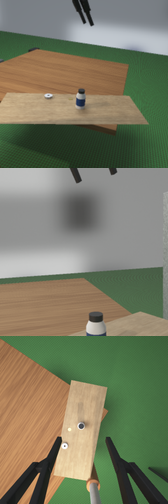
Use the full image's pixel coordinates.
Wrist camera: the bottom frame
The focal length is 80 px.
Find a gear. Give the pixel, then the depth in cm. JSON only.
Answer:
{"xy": [65, 444], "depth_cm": 49.6}

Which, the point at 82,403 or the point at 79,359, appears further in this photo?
the point at 79,359

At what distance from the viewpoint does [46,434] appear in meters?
0.51

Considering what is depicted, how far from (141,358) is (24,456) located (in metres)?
1.87

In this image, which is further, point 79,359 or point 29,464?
point 79,359

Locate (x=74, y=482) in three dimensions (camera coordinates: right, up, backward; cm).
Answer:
(-13.9, -94.2, -115.9)

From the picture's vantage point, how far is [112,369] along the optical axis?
1.17m

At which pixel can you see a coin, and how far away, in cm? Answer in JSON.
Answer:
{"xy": [69, 429], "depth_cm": 50.7}

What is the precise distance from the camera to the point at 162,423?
1.19 m

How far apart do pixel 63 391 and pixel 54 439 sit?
1.066ft

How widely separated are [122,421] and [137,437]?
0.34 meters

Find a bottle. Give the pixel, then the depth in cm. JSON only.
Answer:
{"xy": [81, 425], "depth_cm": 42.2}

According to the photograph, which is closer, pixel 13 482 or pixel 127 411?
pixel 13 482

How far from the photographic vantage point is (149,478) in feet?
3.91

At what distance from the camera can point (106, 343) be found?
3.804 feet

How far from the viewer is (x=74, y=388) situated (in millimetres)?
508

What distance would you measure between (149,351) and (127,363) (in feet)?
1.33

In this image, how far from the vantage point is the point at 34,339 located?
112.8 cm

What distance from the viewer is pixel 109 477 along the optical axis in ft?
3.85

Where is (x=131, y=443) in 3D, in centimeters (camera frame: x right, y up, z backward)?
(72.9, -35.4, -118.0)
